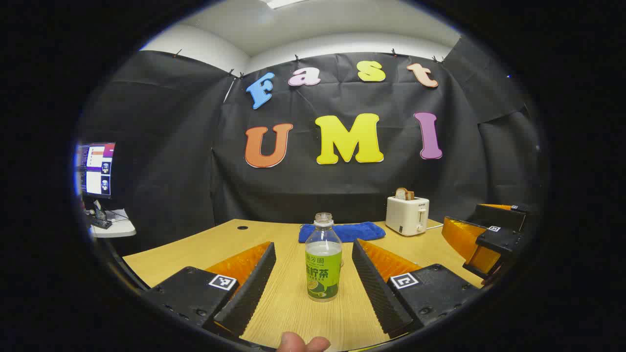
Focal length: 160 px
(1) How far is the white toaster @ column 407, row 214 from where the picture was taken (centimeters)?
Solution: 49.2
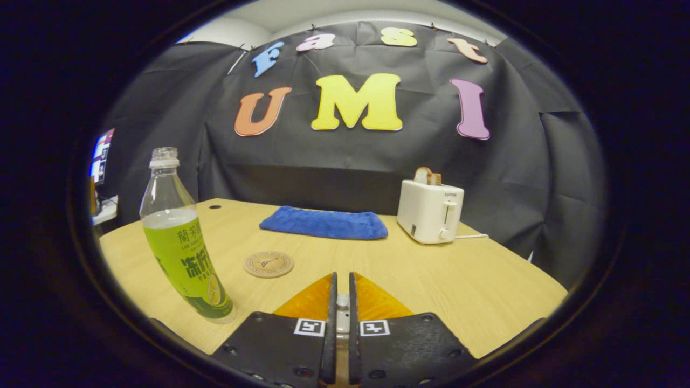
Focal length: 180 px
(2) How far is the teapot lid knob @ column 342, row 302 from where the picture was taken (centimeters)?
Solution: 9.5
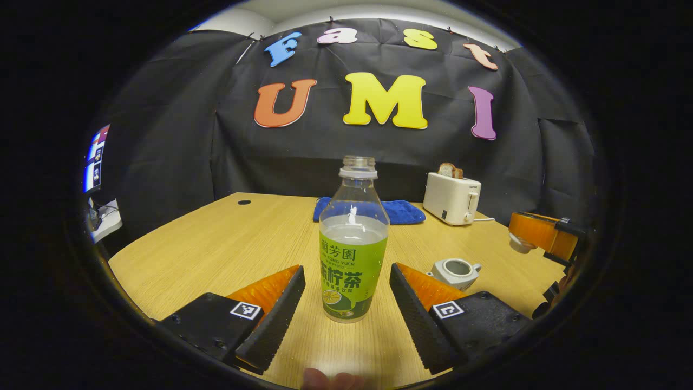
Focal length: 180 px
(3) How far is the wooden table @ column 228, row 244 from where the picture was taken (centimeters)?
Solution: 29.2
